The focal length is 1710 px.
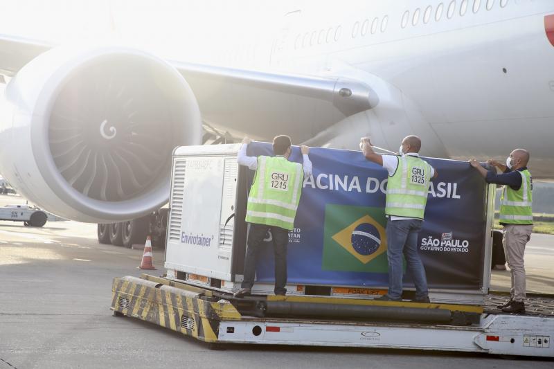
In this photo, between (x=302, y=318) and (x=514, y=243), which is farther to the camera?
(x=514, y=243)

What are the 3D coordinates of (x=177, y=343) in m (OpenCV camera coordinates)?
(-0.62, 0.98, 10.64)

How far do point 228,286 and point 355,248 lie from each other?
983 mm

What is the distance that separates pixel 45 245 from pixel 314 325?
1544 centimetres

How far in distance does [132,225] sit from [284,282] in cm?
1577

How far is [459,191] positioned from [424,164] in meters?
0.79

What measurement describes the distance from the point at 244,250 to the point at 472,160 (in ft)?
6.58

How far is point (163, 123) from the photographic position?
18891mm

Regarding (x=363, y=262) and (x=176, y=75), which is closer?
(x=363, y=262)

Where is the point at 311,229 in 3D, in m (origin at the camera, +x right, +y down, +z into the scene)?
(0.24, 0.31, 11.63)

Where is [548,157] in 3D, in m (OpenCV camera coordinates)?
(2.89, -0.29, 18.20)

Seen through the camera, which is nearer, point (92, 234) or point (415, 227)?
point (415, 227)

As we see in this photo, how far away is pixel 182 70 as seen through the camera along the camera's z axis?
2075 centimetres

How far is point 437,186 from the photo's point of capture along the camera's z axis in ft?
40.4

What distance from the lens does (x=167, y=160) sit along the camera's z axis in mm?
18859

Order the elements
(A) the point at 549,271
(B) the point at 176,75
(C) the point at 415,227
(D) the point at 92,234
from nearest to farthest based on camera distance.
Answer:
(C) the point at 415,227 < (B) the point at 176,75 < (A) the point at 549,271 < (D) the point at 92,234

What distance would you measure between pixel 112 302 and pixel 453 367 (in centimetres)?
350

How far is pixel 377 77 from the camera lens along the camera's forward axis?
66.8 ft

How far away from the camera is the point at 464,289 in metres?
12.3

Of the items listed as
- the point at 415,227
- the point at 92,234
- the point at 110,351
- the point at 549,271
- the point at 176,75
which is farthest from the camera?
the point at 92,234

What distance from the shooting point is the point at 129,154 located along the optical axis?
60.3 feet

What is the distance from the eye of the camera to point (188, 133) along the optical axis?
741 inches

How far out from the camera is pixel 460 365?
10.4 meters
